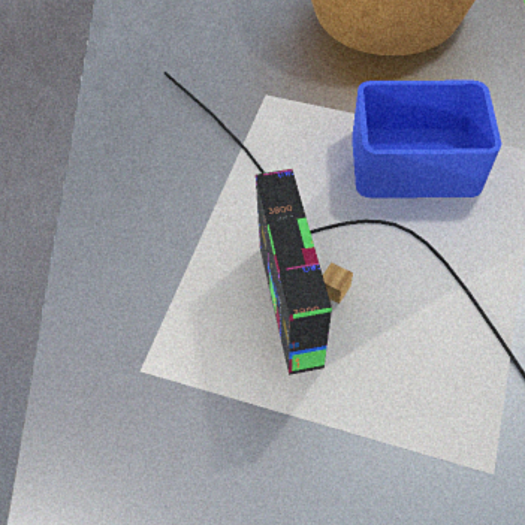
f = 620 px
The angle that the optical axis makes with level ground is 56°.
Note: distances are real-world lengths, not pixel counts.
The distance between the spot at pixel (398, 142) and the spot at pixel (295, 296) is 12.9 inches.
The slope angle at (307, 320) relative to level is 89°.
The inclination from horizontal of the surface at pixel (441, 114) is 90°.
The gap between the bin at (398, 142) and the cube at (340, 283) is 4.5 inches.
